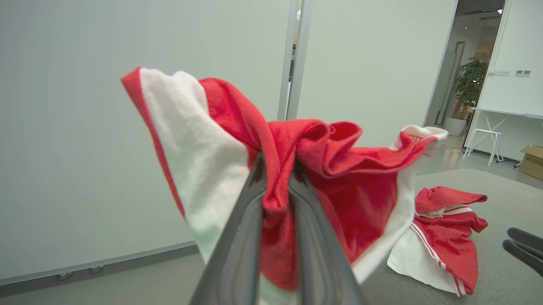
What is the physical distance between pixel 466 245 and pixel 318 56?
72.1 cm

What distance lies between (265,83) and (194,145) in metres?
0.67

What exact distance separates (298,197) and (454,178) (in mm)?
1056

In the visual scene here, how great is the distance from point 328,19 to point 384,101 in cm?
50.1

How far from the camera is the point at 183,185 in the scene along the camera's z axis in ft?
0.36

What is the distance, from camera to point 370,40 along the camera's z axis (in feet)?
2.83

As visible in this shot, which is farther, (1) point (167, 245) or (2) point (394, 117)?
(2) point (394, 117)

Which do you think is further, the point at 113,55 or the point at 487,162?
the point at 487,162

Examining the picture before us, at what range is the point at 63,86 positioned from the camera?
48.1 centimetres

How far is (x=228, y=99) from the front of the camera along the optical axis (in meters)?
0.12

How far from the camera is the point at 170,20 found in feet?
1.77

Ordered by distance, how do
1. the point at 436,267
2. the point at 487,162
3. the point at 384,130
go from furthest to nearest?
the point at 487,162 > the point at 384,130 > the point at 436,267

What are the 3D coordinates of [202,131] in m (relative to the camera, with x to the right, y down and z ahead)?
(-0.036, -0.016, 0.107)

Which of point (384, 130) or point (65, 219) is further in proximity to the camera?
point (384, 130)

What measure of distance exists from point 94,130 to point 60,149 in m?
0.10

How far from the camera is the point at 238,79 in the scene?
67.4 cm

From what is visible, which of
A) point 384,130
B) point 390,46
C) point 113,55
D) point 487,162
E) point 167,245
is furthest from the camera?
point 487,162

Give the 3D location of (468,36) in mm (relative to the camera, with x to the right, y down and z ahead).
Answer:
(3628, -2329, 3596)

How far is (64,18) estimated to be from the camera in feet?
1.44

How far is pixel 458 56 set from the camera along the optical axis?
3.68 m

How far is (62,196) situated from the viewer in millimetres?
549

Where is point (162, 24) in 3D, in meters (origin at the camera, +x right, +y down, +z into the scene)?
(-0.292, -0.365, 0.533)

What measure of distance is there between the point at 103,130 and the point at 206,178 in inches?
24.47
